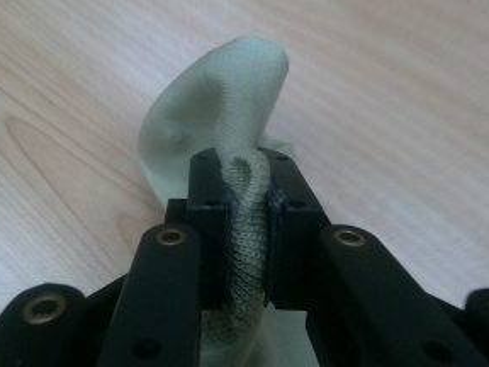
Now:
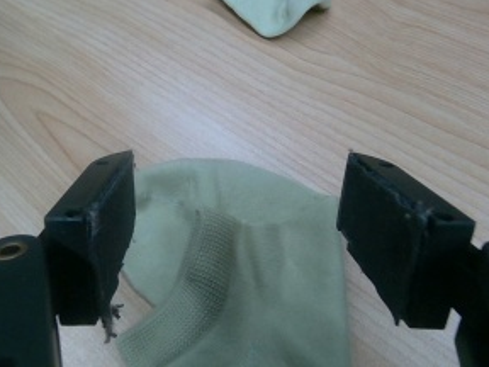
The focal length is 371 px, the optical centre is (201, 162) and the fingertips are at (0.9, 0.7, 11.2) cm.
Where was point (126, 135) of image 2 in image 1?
[44, 83]
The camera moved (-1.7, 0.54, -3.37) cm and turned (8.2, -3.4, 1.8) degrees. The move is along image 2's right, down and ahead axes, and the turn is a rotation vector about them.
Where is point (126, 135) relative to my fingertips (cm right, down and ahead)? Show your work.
Match in image 1: (44, 83)
Lens distortion: small
Corrected for the turn = (44, 83) rotated by (-8.2, 3.4, -1.8) degrees = (71, 143)
Shift in x = 71 − 126 = -55 px
Pixels from centre = 71 − 201 = -130 px
Depth = (focal length × move right − pixels from centre × move ahead) / shift = (371 × (-1.7) − (-130) × (-3.37)) / (-55) = (-630.7 − 438.1) / (-55) = -1068.8 / (-55) = 19.4 cm
Right of the camera = (x − centre x) × depth / focal length = (126 − 201) × 19.4 / 371 = -3.9 cm
Down from the camera = (y − centre y) × depth / focal length = (135 − 162) × 19.4 / 371 = -1.4 cm
From the fingertips = (right, down, depth) − fingertips = (-3.9, -1.4, 19.4) − (0.9, 0.7, 11.2) = (-4.8, -2.1, 8.2) cm
Would closing now pinch that exact spot? no
